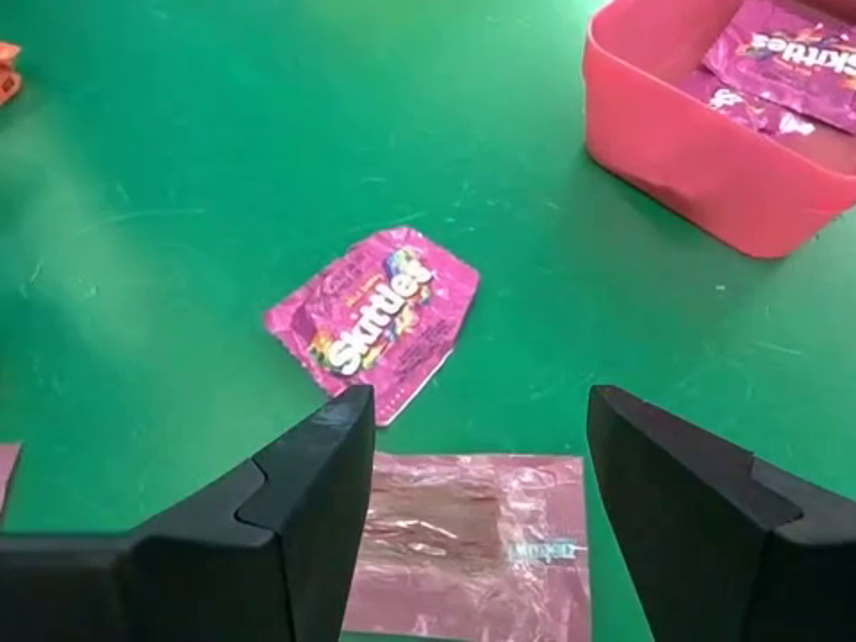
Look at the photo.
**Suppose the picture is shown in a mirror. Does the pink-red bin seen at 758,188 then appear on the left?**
yes

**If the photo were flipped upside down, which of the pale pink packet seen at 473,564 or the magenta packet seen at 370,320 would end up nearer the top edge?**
the pale pink packet

